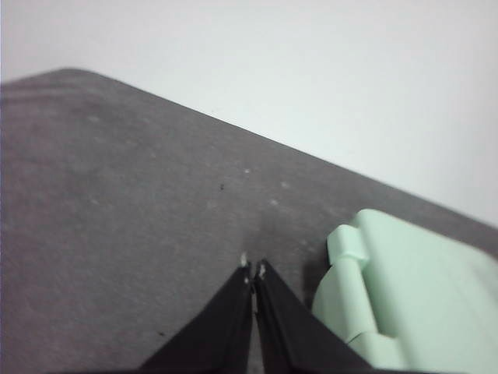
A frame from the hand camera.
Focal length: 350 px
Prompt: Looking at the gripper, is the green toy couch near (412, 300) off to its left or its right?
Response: Right.

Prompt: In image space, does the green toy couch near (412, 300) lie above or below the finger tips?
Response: Below.

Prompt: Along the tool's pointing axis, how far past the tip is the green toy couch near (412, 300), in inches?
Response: 3.5 inches.

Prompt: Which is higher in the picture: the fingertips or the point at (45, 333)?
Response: The fingertips.

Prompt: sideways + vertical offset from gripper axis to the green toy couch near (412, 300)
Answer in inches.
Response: Right: 4.3 inches / down: 3.4 inches.

